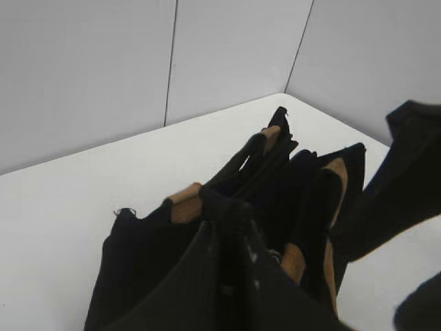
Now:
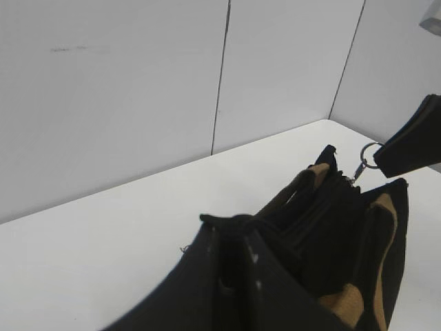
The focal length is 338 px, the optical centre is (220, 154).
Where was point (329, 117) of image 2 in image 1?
[285, 91]
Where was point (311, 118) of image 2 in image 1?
[267, 92]
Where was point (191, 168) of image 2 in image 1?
[143, 139]
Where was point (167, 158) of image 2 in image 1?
[115, 128]
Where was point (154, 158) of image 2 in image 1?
[100, 128]
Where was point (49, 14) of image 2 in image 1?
out of view
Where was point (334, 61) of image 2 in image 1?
[291, 32]
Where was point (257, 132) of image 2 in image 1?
[213, 104]
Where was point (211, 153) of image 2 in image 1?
[164, 124]
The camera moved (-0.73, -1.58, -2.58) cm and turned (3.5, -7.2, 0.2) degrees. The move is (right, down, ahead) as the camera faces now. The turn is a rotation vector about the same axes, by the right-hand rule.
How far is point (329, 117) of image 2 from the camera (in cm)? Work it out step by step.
Same point in image 1: (285, 91)
Lens distortion: small
Without the rotation = (285, 91) rotated by (-3.5, 7.2, -0.2) degrees = (329, 110)
Shift in y = 110 - 117 = -7 px, too small to triangulate
Depth ≈ 95.1 cm
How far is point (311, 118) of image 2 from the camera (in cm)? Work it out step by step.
Same point in image 1: (267, 92)
Lens distortion: small
Without the rotation = (267, 92) rotated by (-3.5, 7.2, -0.2) degrees = (310, 112)
Shift in y = 112 - 118 = -6 px, too small to triangulate
Depth ≈ 89.0 cm
